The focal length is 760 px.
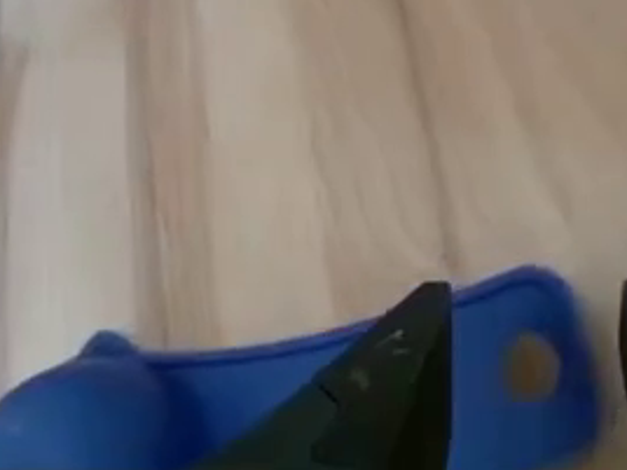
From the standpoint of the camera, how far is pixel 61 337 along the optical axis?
7.09 inches

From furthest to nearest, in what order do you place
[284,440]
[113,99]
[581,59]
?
[113,99], [581,59], [284,440]

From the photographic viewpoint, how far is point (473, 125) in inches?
5.45

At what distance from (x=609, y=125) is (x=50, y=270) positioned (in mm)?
130

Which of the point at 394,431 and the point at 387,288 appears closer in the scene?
the point at 394,431

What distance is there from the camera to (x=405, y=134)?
146 mm

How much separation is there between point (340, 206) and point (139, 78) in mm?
71

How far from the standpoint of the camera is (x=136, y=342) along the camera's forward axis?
16.8 cm

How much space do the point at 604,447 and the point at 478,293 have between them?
32mm

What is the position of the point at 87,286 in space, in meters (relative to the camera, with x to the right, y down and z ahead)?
(-0.048, 0.011, 0.181)

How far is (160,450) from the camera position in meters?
0.145

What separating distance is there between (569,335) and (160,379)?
0.080 m

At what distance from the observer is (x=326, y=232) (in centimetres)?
15.0

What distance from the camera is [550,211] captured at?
12.6 centimetres

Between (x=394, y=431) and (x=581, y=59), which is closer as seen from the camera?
(x=394, y=431)

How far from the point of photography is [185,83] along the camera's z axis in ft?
0.602

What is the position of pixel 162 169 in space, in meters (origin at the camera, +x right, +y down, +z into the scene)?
(-0.033, -0.015, 0.179)

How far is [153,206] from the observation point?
17.7 cm

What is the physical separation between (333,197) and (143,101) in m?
0.063

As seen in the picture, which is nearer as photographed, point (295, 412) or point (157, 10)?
point (295, 412)

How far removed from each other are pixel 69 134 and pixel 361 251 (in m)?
0.093

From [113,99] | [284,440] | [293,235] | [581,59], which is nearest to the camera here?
[284,440]

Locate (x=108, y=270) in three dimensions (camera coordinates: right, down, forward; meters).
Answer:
(-0.044, 0.007, 0.179)
